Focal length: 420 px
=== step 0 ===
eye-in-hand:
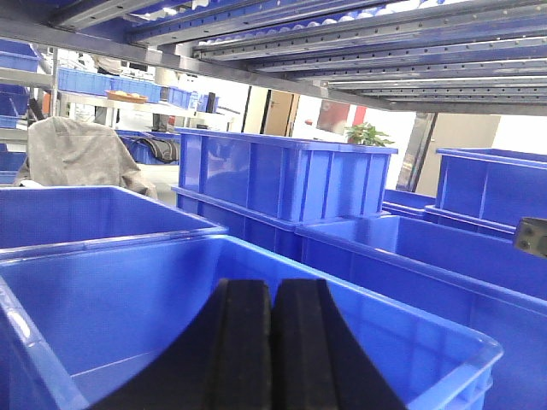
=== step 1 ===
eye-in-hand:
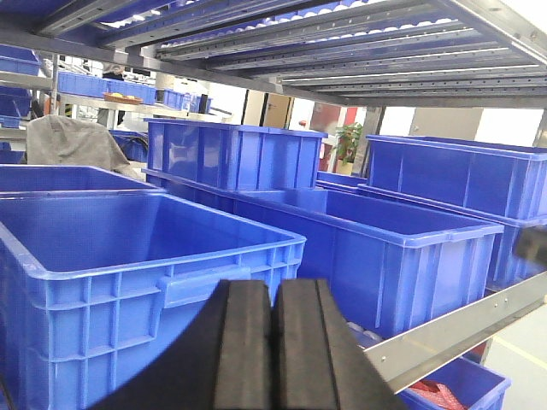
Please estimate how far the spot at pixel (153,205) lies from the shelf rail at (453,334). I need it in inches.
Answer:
22.6 inches
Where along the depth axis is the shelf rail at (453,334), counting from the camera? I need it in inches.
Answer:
28.5 inches
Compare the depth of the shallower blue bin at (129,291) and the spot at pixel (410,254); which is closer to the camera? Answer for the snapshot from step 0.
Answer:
the shallower blue bin at (129,291)
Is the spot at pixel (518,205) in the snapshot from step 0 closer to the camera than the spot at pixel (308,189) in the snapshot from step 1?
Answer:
yep
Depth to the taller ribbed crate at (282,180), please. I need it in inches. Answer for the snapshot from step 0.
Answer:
30.9 inches
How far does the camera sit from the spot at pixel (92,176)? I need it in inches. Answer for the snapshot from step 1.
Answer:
40.4 inches
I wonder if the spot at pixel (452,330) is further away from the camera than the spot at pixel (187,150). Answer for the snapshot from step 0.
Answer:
nope
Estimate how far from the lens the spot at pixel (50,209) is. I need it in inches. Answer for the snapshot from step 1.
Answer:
26.0 inches
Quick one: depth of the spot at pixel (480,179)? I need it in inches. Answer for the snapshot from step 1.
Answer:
37.6 inches
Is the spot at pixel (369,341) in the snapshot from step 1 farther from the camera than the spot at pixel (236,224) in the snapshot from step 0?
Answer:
nope
